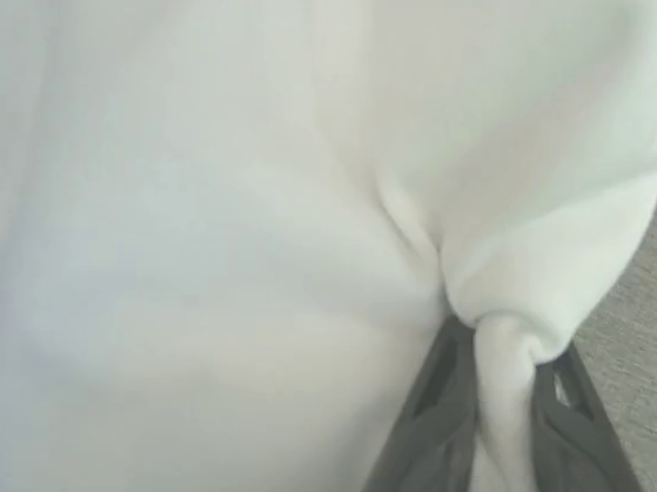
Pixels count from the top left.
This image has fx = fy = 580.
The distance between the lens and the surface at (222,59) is 13.2 cm.
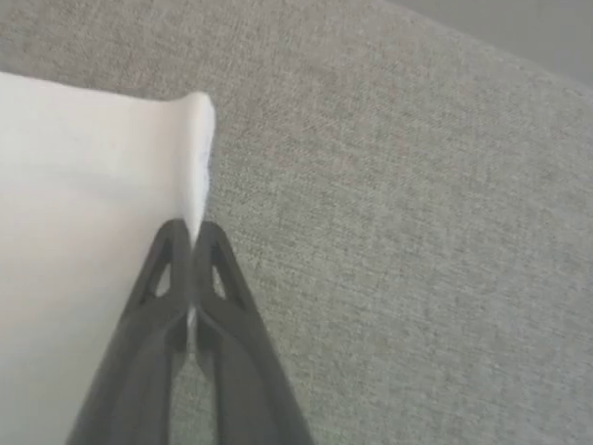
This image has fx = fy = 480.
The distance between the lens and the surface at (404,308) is 13.5 cm.
